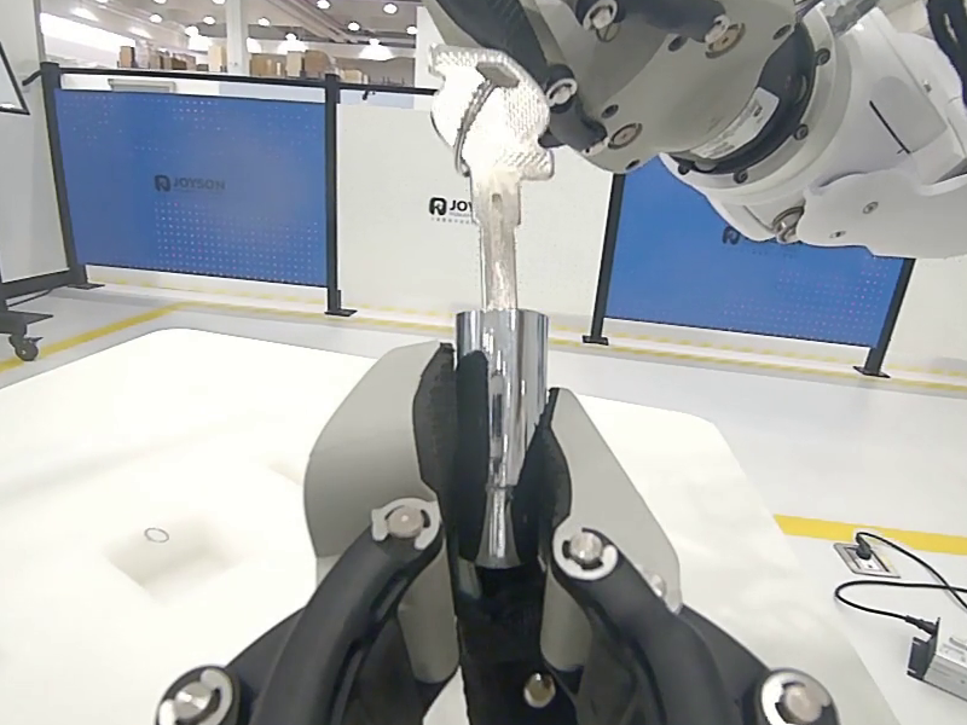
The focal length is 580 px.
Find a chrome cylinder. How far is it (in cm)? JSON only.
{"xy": [502, 348], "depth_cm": 12.1}
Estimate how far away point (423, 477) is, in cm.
10.2
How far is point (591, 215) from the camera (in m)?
2.849
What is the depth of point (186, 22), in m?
4.844
